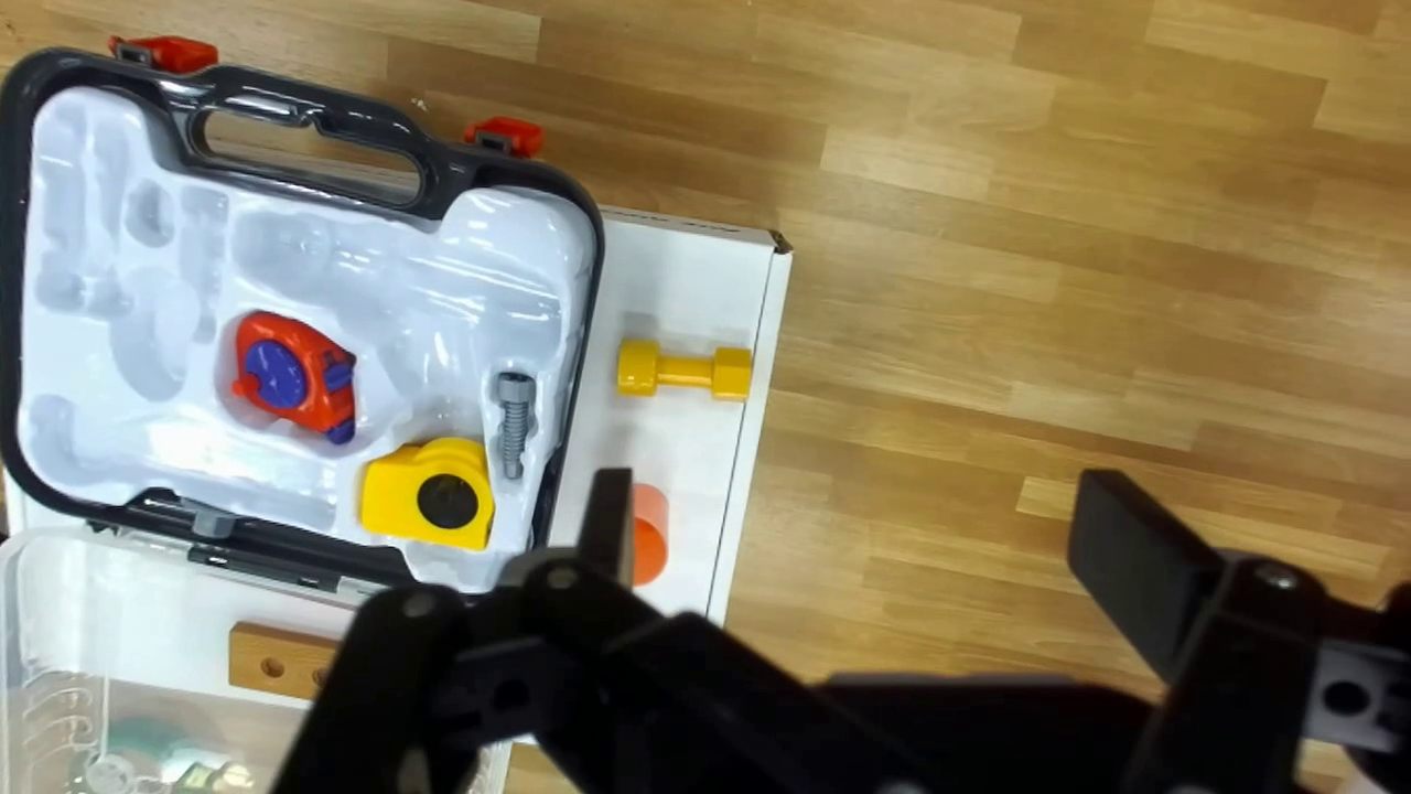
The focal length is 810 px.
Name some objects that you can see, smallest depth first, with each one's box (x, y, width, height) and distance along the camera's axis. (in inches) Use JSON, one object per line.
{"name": "grey bolt", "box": [496, 372, 40, 108], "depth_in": 15.1}
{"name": "yellow toy dumbbell", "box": [359, 438, 135, 112], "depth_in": 15.6}
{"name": "yellow toy dumbbell", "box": [617, 340, 135, 61], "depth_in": 16.1}
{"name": "white cardboard box", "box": [6, 208, 785, 499], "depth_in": 16.6}
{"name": "wooden block", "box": [229, 622, 111, 78], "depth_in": 18.5}
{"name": "clear plastic case", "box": [0, 528, 351, 266], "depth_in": 19.2}

